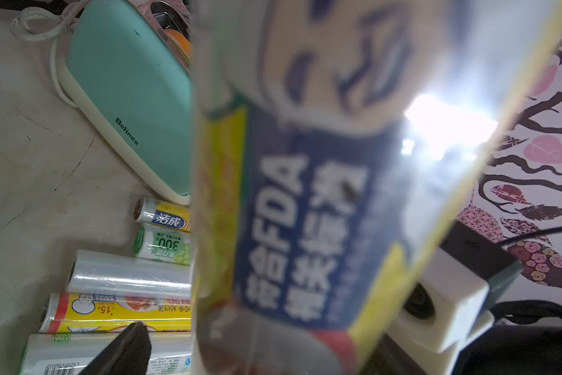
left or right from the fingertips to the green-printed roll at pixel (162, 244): Left
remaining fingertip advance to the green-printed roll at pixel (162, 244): 0.24 metres
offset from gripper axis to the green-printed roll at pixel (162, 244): Left 0.13 metres, down 0.15 metres
